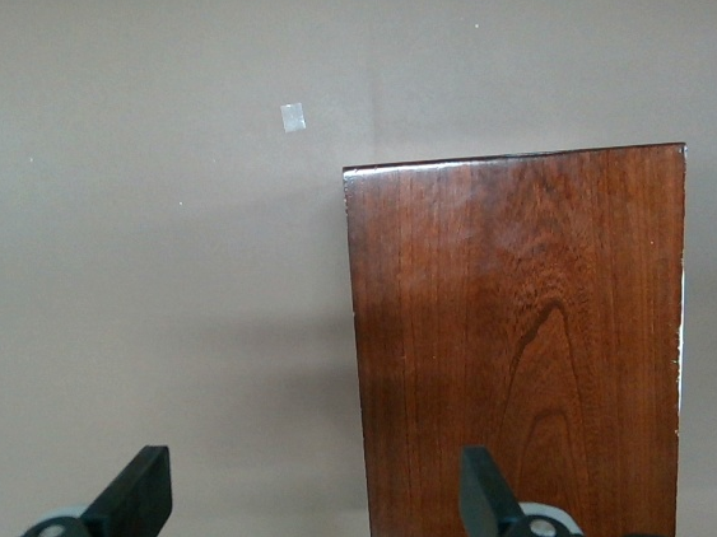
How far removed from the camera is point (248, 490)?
628 millimetres

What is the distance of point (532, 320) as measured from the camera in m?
0.39

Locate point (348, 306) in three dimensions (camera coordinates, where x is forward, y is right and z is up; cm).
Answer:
(59.8, -1.3, -4.6)

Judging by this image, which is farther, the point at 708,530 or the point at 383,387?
the point at 708,530

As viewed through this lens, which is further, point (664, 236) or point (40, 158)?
point (40, 158)

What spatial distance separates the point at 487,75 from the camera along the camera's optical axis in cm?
56.6

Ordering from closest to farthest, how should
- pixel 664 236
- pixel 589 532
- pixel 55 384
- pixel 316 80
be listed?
pixel 664 236 < pixel 589 532 < pixel 316 80 < pixel 55 384

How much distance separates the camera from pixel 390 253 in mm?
381

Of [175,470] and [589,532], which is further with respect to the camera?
[175,470]

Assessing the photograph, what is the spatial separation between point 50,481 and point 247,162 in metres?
0.49

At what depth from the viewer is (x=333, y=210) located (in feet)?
1.92

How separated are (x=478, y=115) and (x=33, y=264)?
0.56 m

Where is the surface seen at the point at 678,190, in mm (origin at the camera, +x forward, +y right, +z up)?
(377, 242, 59)

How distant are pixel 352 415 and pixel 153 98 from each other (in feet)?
1.47

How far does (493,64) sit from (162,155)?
396mm

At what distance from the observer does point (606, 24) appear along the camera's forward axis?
0.56 m

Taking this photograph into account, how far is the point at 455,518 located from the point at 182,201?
17.51 inches

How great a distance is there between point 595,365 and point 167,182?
48.8cm

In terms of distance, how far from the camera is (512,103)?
570 millimetres

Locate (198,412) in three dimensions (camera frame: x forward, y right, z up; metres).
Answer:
(0.615, -0.203, -0.183)

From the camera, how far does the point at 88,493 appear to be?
628 mm

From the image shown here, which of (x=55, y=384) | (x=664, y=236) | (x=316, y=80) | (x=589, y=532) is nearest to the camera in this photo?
(x=664, y=236)

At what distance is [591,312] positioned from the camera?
0.39 meters
